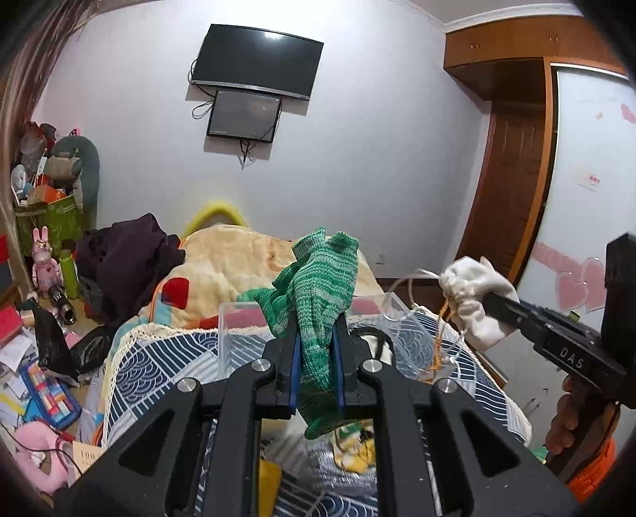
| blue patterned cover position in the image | x=158, y=358 |
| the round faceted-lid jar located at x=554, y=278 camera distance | No round faceted-lid jar visible |
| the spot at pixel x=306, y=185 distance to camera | 1556 millimeters |
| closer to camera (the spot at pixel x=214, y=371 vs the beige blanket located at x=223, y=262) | The spot at pixel x=214, y=371 |
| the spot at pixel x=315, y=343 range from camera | 95 millimeters |
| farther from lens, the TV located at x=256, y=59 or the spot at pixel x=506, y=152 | The spot at pixel x=506, y=152 |
